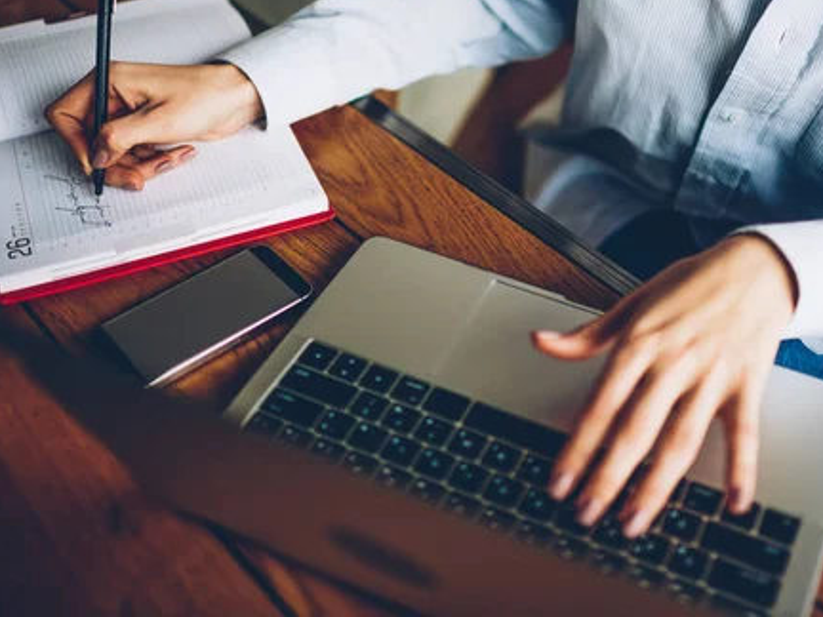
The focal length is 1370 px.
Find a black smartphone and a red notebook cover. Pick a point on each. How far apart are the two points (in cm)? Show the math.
Black smartphone: at (204, 315), depth ~ 78.4 cm
Red notebook cover: at (159, 261), depth ~ 81.5 cm
Gap in the image plane ~ 4.5 cm
Depth gap = 81.5 - 78.4 = 3.1 cm
Distance = sqrt(gap in the image plane**2 + depth gap**2) = sqrt(4.5**2 + 3.1**2) = 5.5 cm
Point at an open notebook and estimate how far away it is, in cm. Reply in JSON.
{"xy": [60, 191], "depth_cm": 84.1}
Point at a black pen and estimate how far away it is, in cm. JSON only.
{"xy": [103, 48], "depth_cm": 80.9}
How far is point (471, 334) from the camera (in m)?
0.77
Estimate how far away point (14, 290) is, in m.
0.79
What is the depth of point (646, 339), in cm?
71.9
